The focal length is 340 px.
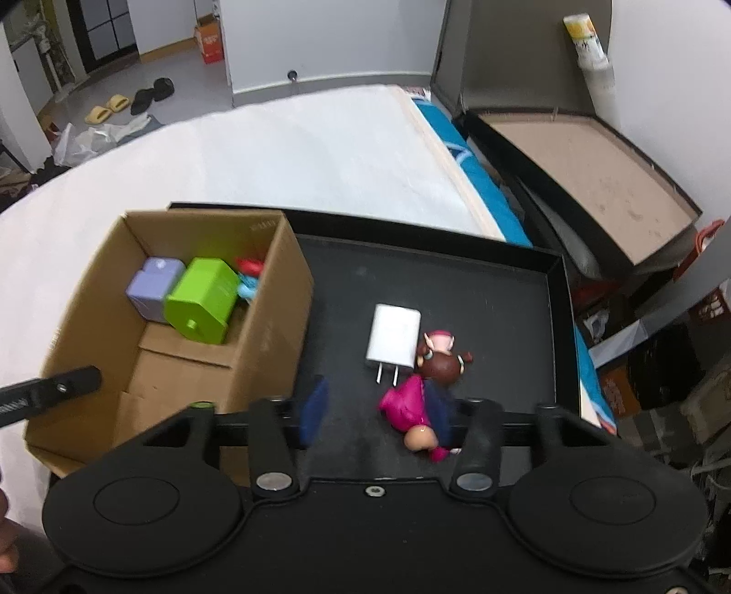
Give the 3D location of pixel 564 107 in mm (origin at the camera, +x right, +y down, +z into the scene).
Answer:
(404, -418, 562)

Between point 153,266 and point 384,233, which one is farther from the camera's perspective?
point 384,233

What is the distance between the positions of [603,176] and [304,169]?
18.87 inches

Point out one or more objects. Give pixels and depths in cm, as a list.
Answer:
- brown-haired doll (443, 365): 23.3 cm
- pink figurine (406, 402): 21.7 cm
- white bed (283, 151): 38.0 cm
- black tray (457, 292): 29.4 cm

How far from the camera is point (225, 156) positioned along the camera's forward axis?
0.375 meters

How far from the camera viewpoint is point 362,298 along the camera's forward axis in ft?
0.942

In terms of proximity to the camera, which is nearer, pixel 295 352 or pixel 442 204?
pixel 295 352

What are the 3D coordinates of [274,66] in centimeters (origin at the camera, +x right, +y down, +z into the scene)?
(-40.9, -95.6, 109.3)

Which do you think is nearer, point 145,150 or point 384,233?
point 384,233

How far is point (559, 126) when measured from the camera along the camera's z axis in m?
0.528

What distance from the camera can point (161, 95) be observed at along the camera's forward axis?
1215 millimetres

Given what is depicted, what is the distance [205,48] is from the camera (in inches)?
52.39

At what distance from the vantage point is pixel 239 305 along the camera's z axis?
258 mm

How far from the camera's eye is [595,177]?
1.462 feet

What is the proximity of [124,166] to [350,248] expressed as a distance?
376 mm

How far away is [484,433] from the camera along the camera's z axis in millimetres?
75

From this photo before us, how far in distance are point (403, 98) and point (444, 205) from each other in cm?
23.1

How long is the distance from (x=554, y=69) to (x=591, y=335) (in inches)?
21.37
